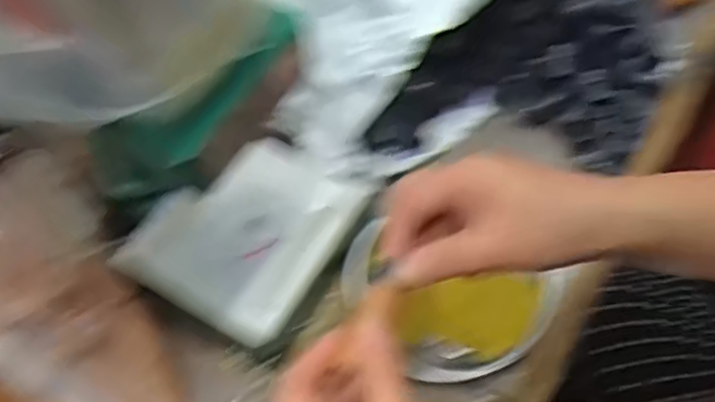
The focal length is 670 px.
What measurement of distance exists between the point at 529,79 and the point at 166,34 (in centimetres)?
32.6

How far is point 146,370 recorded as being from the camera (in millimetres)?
432

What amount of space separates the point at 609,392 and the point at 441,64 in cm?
28.3

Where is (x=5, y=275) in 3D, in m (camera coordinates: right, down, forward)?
(-0.215, 0.045, 0.407)

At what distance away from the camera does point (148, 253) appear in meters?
0.43

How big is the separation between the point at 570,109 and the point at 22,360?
1.324ft

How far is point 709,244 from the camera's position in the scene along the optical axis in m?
0.33

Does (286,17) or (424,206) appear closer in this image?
(286,17)

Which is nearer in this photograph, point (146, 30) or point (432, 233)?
point (146, 30)

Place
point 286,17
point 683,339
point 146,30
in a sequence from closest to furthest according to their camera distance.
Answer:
point 146,30 < point 286,17 < point 683,339

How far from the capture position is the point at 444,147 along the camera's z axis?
0.50 meters

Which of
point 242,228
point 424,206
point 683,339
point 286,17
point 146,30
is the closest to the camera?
point 146,30

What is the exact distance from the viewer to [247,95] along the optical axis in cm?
29.0

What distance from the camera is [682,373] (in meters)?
0.49

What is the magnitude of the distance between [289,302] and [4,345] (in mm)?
172

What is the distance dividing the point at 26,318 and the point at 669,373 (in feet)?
1.46

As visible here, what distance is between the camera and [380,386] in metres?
0.31

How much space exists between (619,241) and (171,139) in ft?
0.70

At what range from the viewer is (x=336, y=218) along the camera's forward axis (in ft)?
1.47

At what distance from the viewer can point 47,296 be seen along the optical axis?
415 mm

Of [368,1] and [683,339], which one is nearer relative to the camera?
[368,1]

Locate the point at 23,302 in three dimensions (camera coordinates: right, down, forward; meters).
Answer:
(-0.205, 0.062, 0.409)

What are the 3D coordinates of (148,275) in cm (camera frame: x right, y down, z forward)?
(-13.3, 4.7, 42.3)
